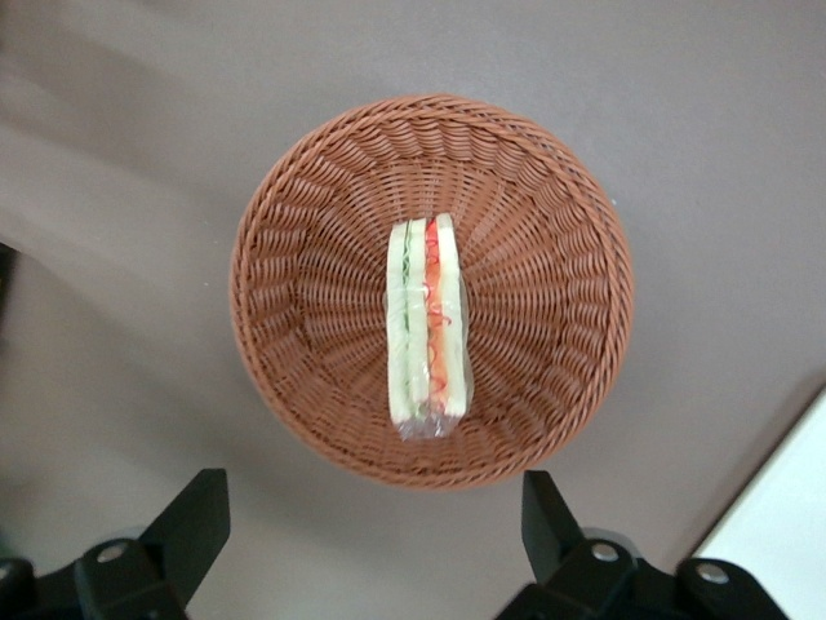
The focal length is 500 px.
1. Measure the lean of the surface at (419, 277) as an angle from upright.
about 49°
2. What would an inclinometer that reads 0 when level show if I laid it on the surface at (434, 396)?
about 31°
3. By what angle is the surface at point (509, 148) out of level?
about 66°
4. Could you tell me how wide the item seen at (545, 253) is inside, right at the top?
about 0.27 m
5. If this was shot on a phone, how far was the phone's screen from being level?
about 16°
